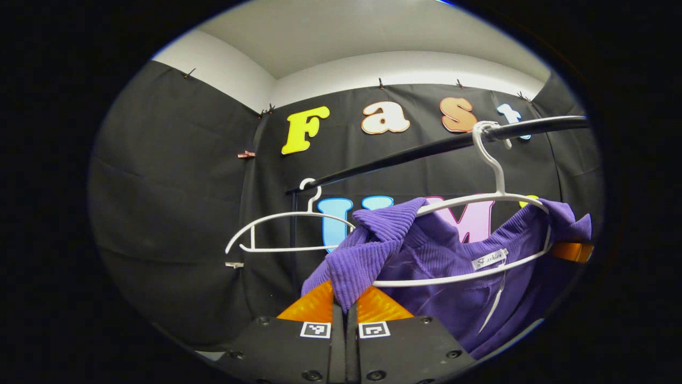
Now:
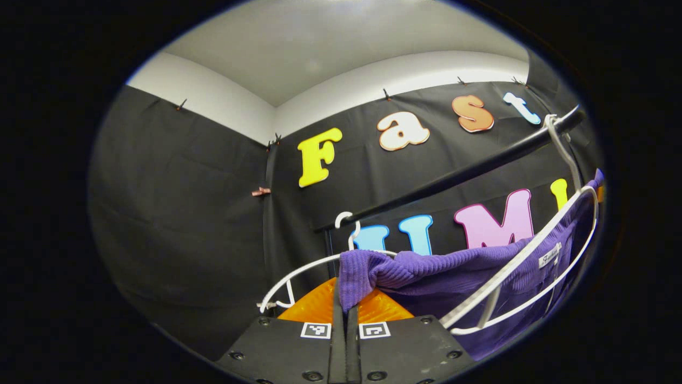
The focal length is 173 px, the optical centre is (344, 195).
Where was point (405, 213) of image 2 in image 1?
[371, 192]
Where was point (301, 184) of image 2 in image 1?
[283, 152]
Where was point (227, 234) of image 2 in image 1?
[209, 191]
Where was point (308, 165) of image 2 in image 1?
[293, 136]
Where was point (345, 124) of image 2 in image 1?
[334, 104]
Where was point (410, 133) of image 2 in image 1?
[391, 121]
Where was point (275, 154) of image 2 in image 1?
[265, 122]
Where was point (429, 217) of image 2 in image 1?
[390, 199]
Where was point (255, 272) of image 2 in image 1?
[228, 229]
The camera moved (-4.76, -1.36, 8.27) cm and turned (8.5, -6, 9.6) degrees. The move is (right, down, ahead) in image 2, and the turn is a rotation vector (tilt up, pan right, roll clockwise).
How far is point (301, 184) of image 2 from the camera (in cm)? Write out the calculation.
Match in image 1: (283, 152)
Lens distortion: too large to triangulate
Depth by eye: about 88.7 cm
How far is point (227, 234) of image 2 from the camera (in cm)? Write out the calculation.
Match in image 1: (209, 191)
Lens distortion: too large to triangulate
Depth by eye: about 70.4 cm
